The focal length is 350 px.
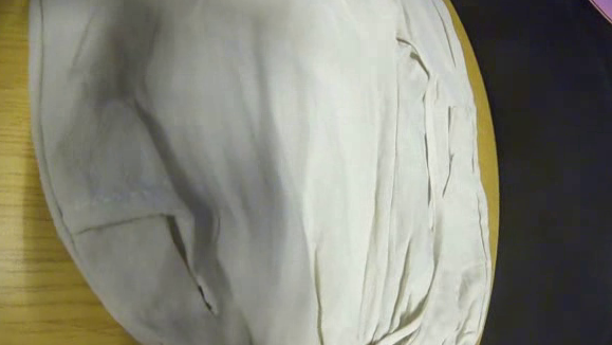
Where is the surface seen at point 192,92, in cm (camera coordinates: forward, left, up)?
(13.9, 4.6, 4.1)

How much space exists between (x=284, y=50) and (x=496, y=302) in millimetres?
559

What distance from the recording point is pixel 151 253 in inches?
4.40

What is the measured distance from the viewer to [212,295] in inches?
4.90

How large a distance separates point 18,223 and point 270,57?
5.82 inches

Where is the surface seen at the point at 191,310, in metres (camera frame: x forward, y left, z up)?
(0.115, 0.043, -0.060)

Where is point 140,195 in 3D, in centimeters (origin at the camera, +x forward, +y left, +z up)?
(11.3, 6.0, -0.8)

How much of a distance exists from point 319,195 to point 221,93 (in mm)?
77

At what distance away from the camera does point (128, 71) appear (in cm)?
12.2

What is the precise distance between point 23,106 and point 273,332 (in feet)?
0.52

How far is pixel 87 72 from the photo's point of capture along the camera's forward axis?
109 mm

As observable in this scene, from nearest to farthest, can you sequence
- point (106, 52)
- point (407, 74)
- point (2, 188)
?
point (2, 188)
point (106, 52)
point (407, 74)

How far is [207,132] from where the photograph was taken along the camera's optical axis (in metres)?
0.14

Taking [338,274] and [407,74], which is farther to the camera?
[407,74]

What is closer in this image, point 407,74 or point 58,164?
point 58,164

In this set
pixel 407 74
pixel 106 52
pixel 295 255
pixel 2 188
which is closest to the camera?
pixel 2 188

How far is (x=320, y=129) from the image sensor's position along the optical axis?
0.19 meters

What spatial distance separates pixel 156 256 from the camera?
0.11 m

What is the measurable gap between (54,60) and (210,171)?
8.5 cm

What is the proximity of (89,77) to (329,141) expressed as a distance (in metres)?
0.13

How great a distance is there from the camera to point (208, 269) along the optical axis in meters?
0.13

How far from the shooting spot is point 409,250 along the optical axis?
232 mm

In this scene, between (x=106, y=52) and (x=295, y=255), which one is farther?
(x=295, y=255)
